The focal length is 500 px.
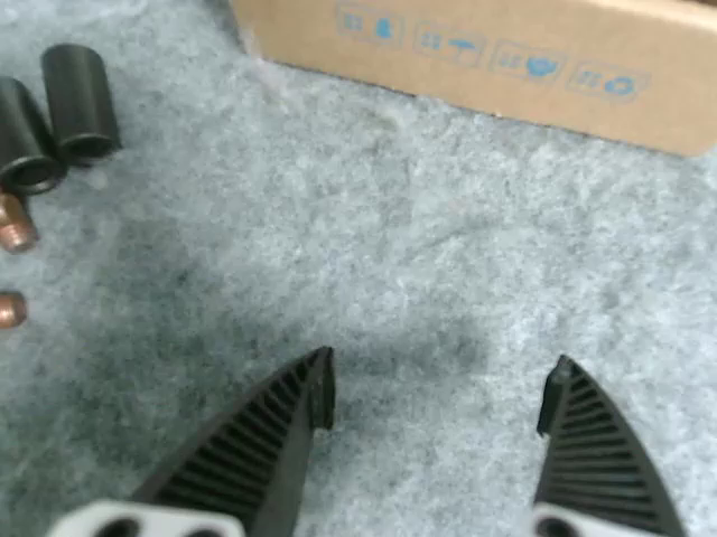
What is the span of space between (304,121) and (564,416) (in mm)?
114

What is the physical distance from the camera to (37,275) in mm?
146

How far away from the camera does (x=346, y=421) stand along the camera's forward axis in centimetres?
13.7

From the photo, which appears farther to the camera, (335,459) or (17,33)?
(17,33)

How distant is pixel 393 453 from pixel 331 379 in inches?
1.24

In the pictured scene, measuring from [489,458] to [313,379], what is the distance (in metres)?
0.057

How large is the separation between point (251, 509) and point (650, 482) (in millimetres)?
64

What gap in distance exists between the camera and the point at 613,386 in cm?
14.1

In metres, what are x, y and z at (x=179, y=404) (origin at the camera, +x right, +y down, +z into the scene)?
(-0.052, 0.037, 0.137)

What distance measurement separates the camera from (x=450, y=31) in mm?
133

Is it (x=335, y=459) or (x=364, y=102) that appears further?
(x=364, y=102)

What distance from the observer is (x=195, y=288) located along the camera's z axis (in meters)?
0.146

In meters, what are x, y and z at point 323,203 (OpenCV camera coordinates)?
(-0.015, -0.020, 0.153)

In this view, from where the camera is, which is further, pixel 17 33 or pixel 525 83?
pixel 17 33

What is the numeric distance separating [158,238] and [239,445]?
8.2cm

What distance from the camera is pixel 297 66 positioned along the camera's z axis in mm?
164

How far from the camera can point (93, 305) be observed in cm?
14.4

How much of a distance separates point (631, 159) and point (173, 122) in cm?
14.4

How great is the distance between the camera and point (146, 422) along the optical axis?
136 millimetres

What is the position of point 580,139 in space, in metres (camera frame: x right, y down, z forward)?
(0.066, -0.041, 0.160)

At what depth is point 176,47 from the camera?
16.7cm
